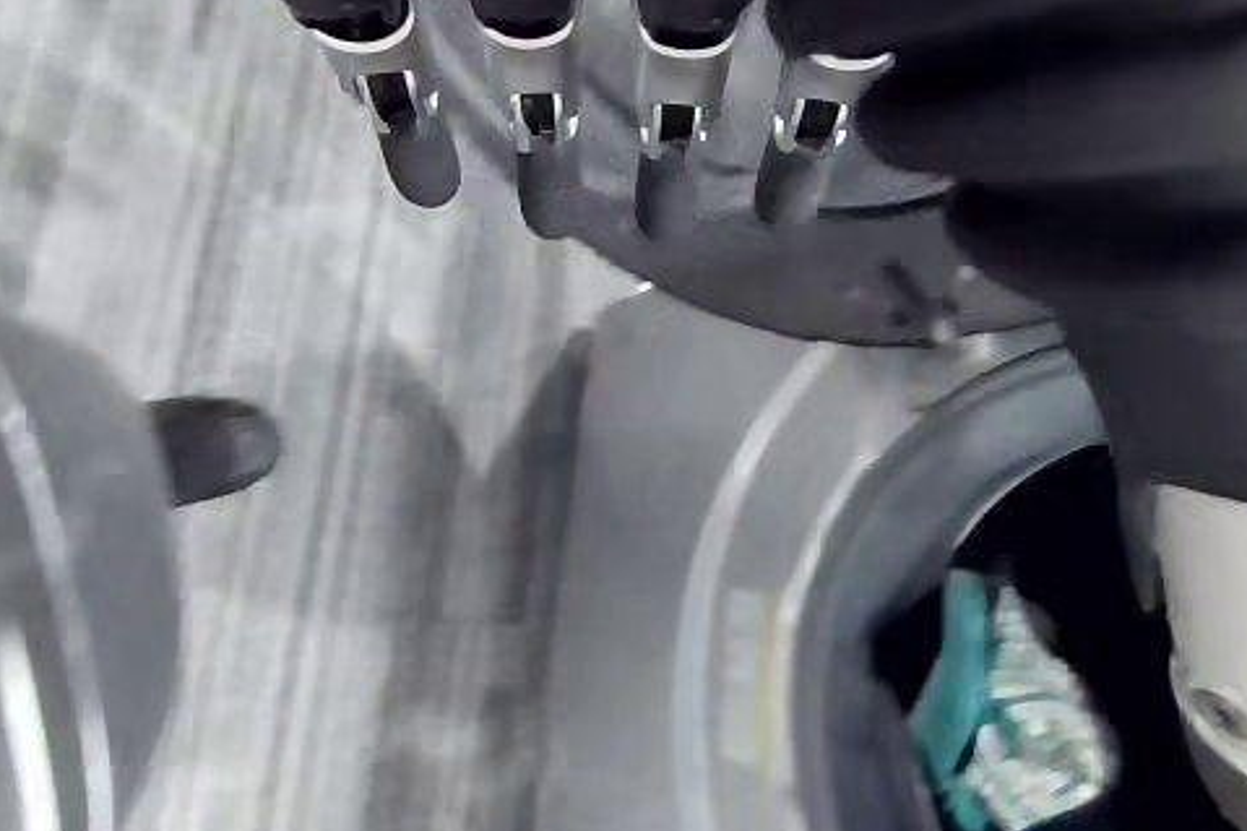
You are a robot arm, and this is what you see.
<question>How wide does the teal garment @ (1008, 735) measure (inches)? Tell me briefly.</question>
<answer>A grasp on the teal garment @ (1008, 735) requires a jaw opening of about 3.4 inches.</answer>
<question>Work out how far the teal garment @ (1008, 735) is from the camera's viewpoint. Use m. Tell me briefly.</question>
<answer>The depth of the teal garment @ (1008, 735) is 0.394 metres.</answer>
